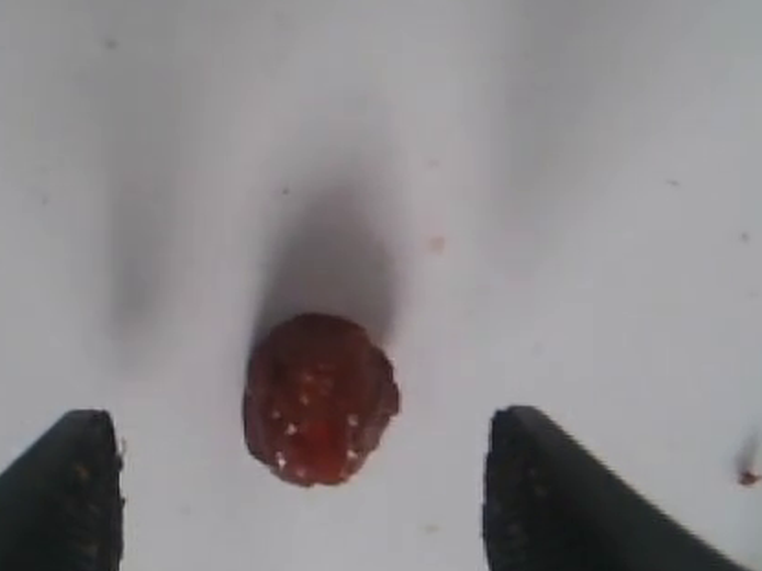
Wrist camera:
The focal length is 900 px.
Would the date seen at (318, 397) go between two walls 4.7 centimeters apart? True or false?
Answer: true
